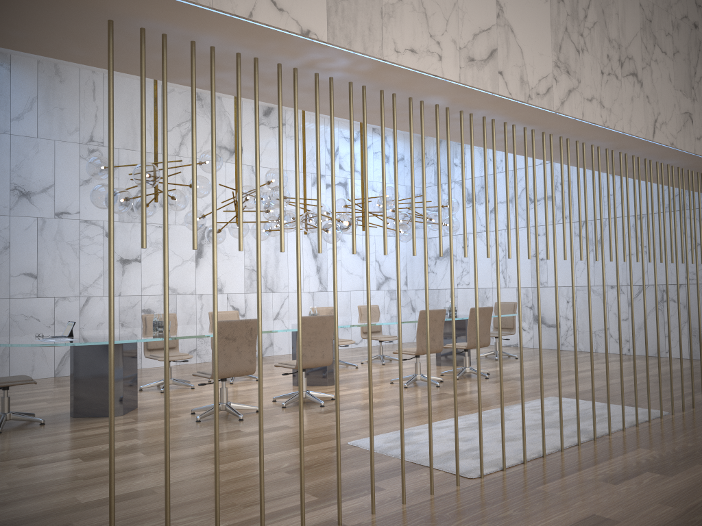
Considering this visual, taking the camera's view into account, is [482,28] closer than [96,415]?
Yes

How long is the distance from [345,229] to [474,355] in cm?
465

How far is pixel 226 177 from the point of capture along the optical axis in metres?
11.6

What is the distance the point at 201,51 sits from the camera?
10.2 feet

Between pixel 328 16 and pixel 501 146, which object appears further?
pixel 501 146

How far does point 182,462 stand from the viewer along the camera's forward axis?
4.55 meters

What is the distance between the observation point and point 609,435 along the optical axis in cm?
509

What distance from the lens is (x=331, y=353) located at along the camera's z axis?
689cm

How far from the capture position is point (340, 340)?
32.5ft

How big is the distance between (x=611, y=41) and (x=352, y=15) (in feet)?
9.05

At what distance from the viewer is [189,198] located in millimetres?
11072

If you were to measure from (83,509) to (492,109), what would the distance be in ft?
12.0

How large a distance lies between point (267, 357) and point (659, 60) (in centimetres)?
846

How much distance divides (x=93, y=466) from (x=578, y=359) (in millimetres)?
8230

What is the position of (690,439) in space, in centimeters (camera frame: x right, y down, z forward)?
(275, 143, 492)

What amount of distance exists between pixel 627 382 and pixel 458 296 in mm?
6318

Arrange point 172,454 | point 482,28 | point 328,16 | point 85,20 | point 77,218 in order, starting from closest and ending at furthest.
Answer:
point 85,20 < point 328,16 < point 482,28 < point 172,454 < point 77,218

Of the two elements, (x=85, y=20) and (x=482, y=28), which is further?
(x=482, y=28)

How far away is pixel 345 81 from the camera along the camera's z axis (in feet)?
11.8

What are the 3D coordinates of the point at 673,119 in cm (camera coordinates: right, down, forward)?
(294, -131, 553)

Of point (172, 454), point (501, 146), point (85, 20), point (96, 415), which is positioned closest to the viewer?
point (85, 20)

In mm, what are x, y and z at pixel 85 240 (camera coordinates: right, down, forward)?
(-4321, -362, 9888)

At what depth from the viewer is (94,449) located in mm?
4990
